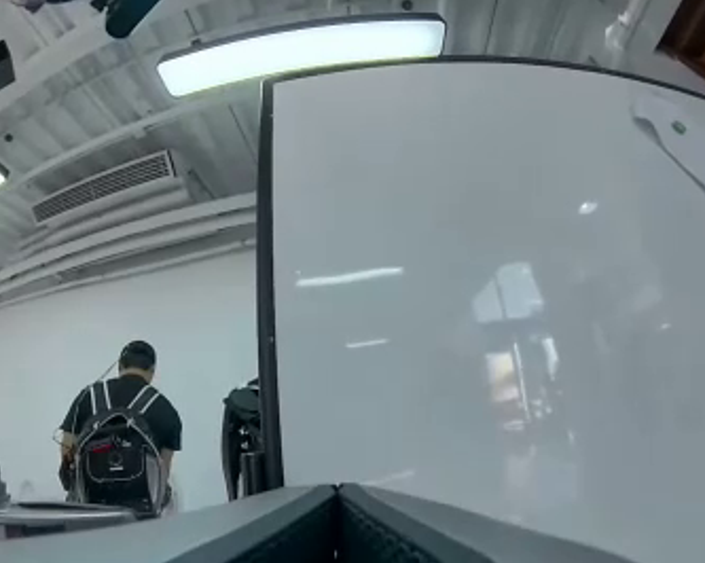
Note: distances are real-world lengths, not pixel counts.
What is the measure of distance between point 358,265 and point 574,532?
1.259 ft

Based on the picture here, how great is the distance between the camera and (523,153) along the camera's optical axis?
1.368ft

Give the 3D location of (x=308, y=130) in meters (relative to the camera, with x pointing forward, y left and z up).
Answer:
(0.450, 0.063, 0.221)

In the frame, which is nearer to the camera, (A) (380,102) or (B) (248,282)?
(A) (380,102)

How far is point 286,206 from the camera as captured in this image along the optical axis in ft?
1.300

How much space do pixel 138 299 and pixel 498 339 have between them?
2878mm

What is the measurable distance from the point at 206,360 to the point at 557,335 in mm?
2331

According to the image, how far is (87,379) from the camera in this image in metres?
2.168

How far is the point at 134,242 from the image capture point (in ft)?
7.051

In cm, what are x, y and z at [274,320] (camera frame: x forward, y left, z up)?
(33.7, 8.5, -4.1)

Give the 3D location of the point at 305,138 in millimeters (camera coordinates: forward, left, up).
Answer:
(443, 65, 205)

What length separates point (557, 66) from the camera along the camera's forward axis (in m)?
0.503

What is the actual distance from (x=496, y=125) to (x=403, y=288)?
0.300 metres

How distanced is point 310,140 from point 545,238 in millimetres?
335

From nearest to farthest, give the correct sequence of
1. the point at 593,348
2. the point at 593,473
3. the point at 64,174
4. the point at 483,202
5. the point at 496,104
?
the point at 593,473, the point at 593,348, the point at 483,202, the point at 496,104, the point at 64,174

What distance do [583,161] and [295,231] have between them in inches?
16.59

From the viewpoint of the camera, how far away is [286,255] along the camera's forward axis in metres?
0.369

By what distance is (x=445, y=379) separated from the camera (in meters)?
0.309

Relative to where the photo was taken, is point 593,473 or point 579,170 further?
point 579,170

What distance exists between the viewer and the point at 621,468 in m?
0.258

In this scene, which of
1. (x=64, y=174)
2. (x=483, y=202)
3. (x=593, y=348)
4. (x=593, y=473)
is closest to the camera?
(x=593, y=473)

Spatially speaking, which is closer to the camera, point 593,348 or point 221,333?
point 593,348

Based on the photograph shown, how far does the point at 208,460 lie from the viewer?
6.194ft
